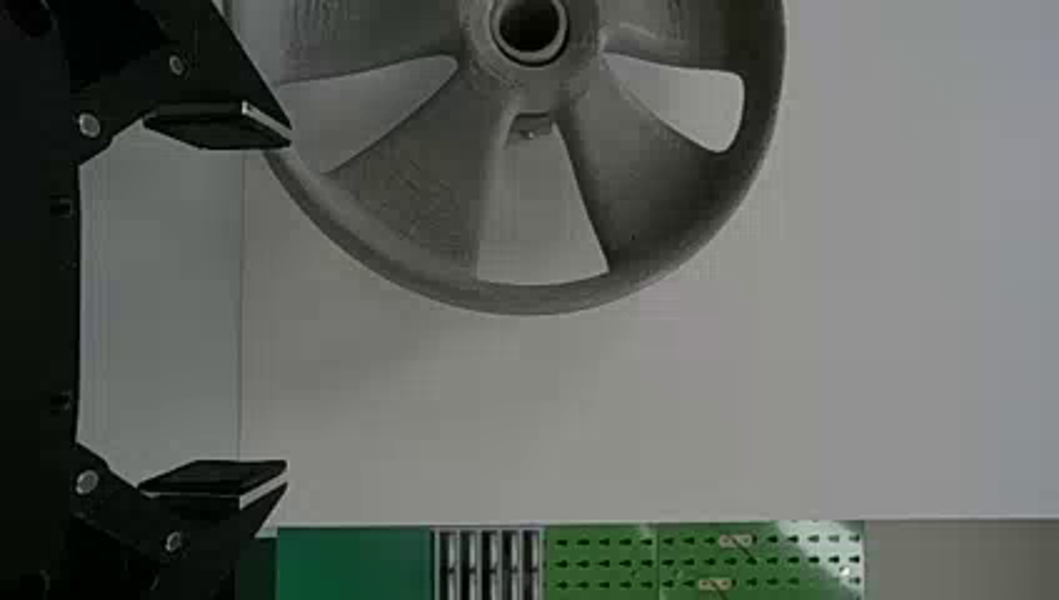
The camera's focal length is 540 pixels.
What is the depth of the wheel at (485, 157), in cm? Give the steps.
Actual size ≈ 25.4 cm
Edge pixels: (268, 157), (763, 157)
Size in pixels = 763 - 268 = 495 px
Distance = focal length * actual size / size in pixels = 540 * 25.4 / 495 = 27.7 cm
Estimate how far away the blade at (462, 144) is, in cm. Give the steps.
Actual size ≈ 8.8 cm
Edge pixels: (394, 228), (505, 93)
Size in pixels = sqrt((505 - 394)^2 + (228 - 93)^2) = 175 px
Distance = focal length * actual size / size in pixels = 540 * 8.8 / 175 = 27.2 cm
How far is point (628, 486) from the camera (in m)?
0.380
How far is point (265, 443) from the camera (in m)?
0.372
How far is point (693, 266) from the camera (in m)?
0.385
